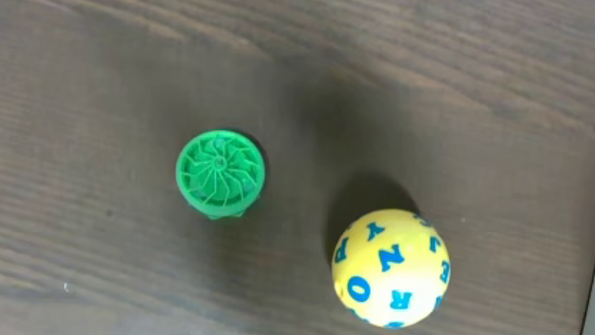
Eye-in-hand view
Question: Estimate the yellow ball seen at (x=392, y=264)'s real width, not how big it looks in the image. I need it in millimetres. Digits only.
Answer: 62

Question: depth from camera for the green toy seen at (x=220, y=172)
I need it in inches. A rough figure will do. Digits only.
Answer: 11

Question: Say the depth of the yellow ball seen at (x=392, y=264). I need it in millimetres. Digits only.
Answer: 236

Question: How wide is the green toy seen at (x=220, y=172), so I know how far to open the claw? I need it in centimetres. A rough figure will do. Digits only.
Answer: 5

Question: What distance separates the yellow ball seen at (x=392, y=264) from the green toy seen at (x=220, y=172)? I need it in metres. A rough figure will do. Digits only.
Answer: 0.11

